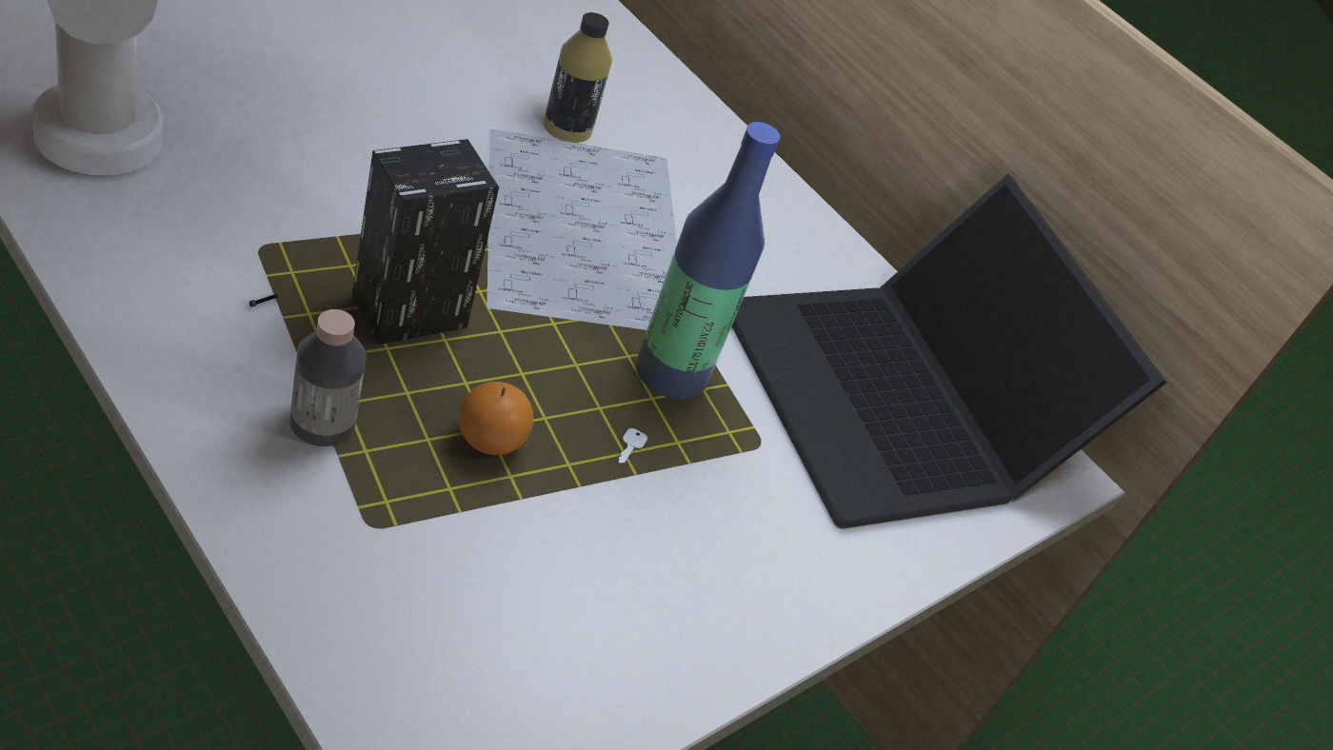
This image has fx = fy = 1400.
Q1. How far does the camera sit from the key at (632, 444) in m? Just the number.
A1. 1.3

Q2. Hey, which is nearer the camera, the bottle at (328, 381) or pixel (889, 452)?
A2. bottle at (328, 381)

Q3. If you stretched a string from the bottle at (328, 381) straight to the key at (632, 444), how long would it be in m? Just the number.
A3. 0.3

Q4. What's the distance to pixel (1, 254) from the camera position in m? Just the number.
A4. 2.3

